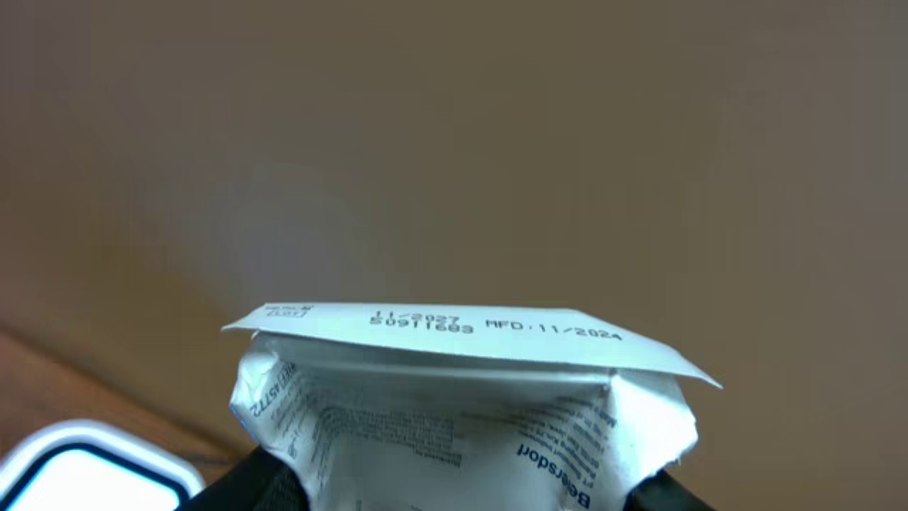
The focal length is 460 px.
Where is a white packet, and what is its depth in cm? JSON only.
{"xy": [427, 406], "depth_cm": 7.6}
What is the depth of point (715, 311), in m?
0.229
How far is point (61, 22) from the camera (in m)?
0.181
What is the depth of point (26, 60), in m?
0.191
